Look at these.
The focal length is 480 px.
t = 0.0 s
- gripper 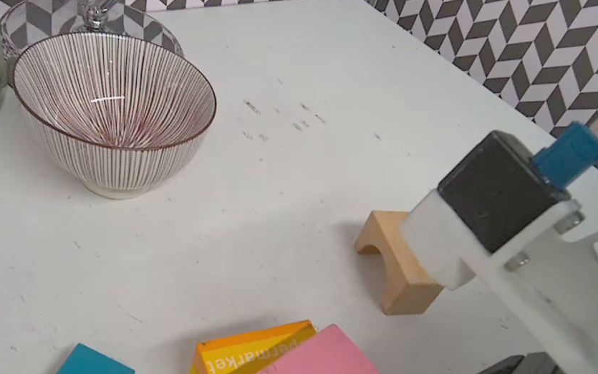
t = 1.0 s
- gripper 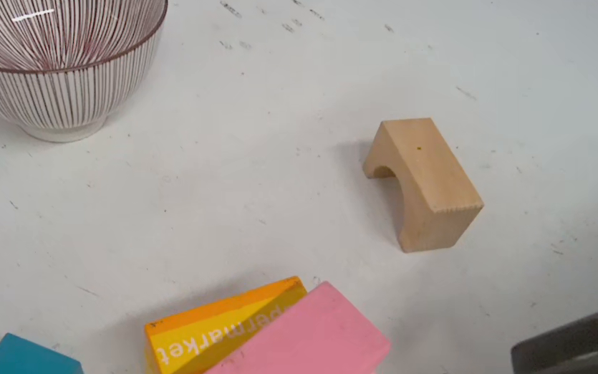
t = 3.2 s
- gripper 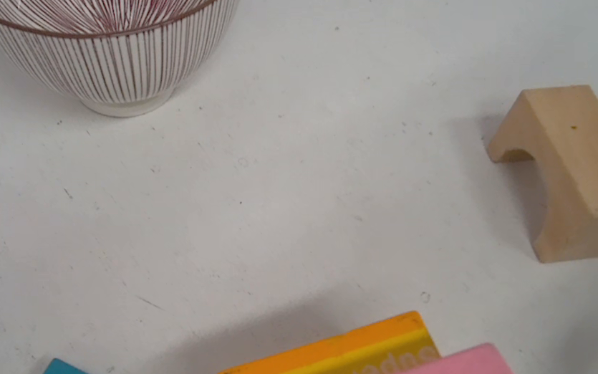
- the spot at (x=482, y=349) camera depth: 113 millimetres
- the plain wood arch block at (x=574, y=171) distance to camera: 196 millimetres
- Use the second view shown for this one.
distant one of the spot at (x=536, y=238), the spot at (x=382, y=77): The spot at (x=382, y=77)
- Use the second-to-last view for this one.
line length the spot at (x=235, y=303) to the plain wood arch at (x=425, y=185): 120 millimetres
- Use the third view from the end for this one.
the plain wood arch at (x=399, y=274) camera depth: 298 millimetres
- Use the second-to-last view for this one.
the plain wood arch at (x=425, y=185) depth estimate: 244 millimetres
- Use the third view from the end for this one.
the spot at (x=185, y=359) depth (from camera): 234 millimetres
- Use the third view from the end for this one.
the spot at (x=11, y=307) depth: 223 millimetres
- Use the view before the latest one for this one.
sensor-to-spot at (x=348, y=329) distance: 146 millimetres
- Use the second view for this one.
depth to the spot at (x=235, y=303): 162 millimetres
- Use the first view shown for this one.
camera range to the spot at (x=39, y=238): 261 millimetres
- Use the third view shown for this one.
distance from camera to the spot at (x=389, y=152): 233 millimetres
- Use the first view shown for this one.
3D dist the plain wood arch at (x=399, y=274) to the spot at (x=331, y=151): 156 millimetres
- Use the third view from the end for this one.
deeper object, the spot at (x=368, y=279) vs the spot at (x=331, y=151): The spot at (x=331, y=151)
